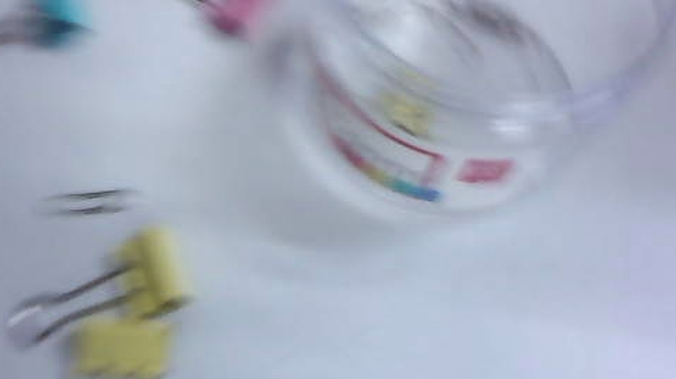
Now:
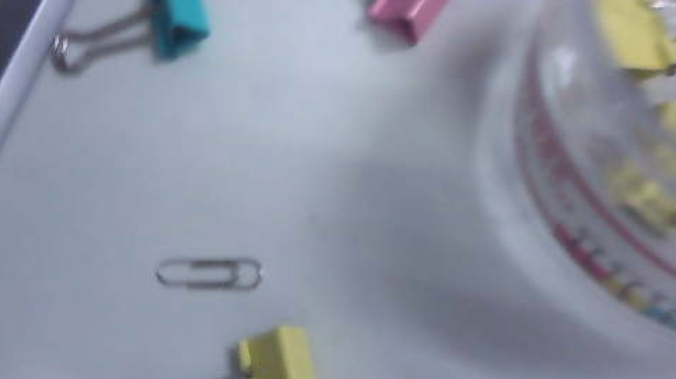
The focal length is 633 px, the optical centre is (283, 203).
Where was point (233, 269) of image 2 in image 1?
[111, 197]
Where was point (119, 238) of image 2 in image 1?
[12, 181]
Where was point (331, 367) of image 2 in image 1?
[191, 259]
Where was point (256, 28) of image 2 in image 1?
[121, 27]
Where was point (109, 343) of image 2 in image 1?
[7, 259]
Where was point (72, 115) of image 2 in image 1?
out of view
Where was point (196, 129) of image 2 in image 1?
[75, 99]
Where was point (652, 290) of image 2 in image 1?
[393, 167]
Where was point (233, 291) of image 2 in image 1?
[111, 213]
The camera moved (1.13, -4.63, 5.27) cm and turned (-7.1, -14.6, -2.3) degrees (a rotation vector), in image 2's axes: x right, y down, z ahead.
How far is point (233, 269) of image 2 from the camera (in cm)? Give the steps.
In image 1: (111, 197)
Lens distortion: small
Corrected for the turn = (111, 197) rotated by (7.1, 14.6, 2.3) degrees = (278, 116)
Shift in y = 116 - 269 = -153 px
Pixels from centre = 116 - 203 = -87 px
Depth = (focal length * move down - pixels from centre * move ahead) / shift = (633 * (-4.63) - (-87) * 5.27) / (-153) = (-2930.79 - (-458.49)) / (-153) = -2472.3 / (-153) = 16.2 cm
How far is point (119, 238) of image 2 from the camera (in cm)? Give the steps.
In image 1: (12, 181)
Lens distortion: small
Corrected for the turn = (12, 181) rotated by (7.1, 14.6, 2.3) degrees = (188, 99)
Shift in y = 99 - 238 = -139 px
Pixels from centre = 99 - 203 = -104 px
Depth = (focal length * move down - pixels from centre * move ahead) / shift = (633 * (-4.63) - (-104) * 5.27) / (-139) = (-2930.79 - (-548.08)) / (-139) = -2382.71 / (-139) = 17.1 cm
